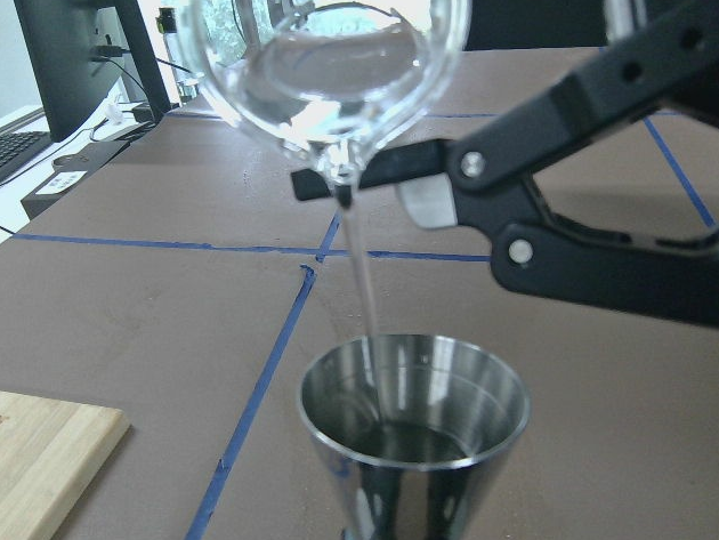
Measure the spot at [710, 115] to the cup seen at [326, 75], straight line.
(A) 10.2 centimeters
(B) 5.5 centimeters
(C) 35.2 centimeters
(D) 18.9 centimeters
A

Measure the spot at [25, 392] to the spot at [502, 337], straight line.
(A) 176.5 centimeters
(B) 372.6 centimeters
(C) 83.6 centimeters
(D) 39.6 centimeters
D

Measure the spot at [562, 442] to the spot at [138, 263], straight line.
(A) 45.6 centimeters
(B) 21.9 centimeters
A

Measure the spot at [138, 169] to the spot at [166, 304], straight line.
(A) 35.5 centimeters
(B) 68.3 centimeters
A

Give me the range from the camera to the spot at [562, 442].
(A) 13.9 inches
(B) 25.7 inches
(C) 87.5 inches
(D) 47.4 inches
A

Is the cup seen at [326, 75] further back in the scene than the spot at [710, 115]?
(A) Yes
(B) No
A

